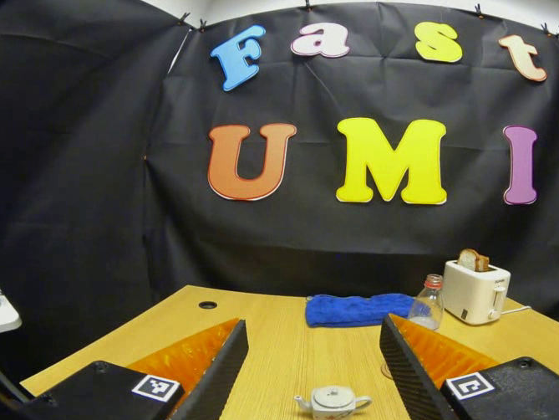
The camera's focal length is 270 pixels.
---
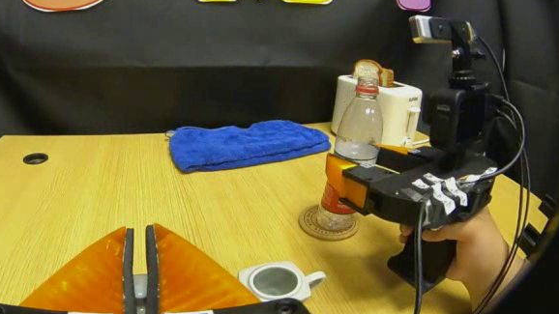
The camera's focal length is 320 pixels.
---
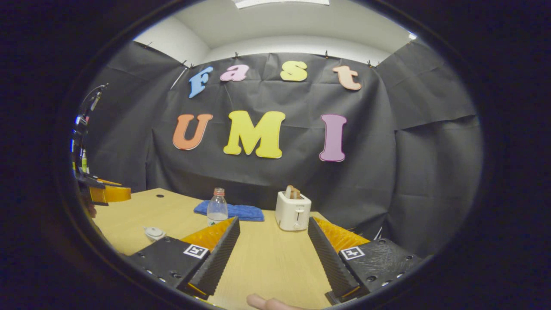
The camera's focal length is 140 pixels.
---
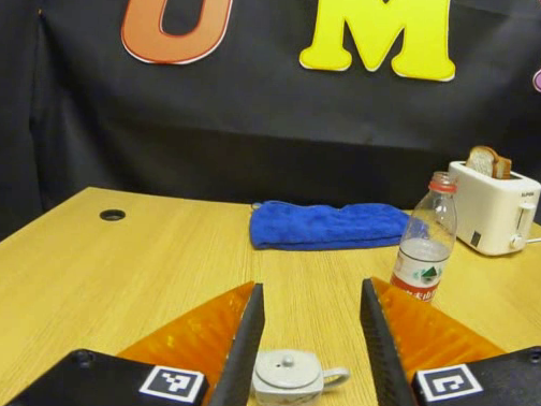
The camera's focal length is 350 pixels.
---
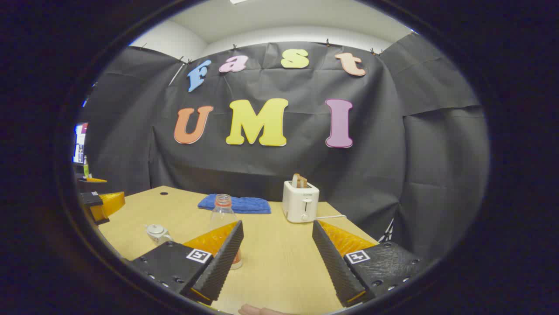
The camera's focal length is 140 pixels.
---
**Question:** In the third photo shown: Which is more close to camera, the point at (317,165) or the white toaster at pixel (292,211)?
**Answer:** white toaster at pixel (292,211)

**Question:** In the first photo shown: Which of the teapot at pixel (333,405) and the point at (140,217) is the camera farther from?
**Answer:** point at (140,217)

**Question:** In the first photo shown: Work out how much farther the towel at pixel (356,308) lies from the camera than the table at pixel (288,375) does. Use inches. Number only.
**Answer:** 9.4

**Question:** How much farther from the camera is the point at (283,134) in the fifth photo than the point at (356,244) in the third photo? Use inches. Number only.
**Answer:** 26.5

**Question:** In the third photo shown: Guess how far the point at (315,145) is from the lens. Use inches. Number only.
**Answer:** 29.0

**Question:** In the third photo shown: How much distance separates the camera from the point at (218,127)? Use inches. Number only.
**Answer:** 33.6

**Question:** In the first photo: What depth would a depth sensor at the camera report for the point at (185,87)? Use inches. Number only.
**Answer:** 36.4

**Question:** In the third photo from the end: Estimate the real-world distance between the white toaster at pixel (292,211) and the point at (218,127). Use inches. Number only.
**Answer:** 29.3

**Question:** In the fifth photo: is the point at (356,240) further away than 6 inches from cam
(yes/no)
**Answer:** No.

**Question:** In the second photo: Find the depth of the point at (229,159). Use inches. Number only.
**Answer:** 21.9

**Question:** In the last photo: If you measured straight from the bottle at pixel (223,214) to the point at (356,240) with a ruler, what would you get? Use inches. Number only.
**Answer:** 8.8

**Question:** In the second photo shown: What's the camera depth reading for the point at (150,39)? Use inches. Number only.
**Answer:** 22.2

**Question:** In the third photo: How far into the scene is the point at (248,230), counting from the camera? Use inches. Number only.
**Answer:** 19.6

